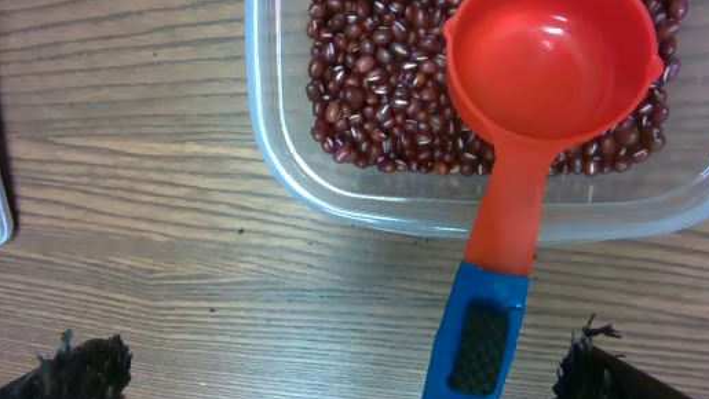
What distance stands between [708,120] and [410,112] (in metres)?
0.128

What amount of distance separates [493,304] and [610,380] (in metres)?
0.054

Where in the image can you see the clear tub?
[277,161]

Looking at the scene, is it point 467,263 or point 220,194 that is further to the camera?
point 220,194

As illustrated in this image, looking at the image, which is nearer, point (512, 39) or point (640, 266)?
point (512, 39)

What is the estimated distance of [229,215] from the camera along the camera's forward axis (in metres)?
0.238

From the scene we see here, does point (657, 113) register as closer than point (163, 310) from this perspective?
Yes

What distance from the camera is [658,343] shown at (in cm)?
21.2

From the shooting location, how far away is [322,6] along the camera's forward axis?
0.551 ft

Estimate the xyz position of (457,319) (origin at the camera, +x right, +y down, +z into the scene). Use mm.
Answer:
(32, 37, 137)

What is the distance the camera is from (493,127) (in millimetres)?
139

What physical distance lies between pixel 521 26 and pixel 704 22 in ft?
0.288

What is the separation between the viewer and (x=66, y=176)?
250 millimetres

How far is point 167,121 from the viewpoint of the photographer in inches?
9.19

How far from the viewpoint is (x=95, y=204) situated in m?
0.250

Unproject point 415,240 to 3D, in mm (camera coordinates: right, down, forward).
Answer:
(30, 20, 223)

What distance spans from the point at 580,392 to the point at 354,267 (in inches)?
5.84

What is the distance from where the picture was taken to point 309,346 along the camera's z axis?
245mm
